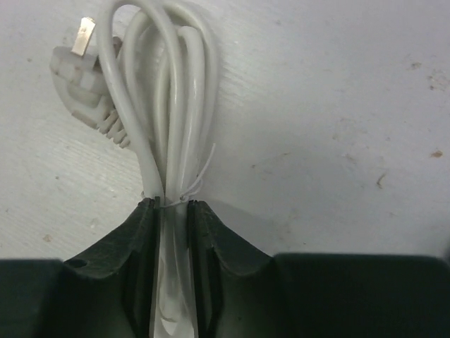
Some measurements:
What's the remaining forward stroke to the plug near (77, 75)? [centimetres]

4.1 centimetres.

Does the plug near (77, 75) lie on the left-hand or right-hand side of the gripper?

Left.

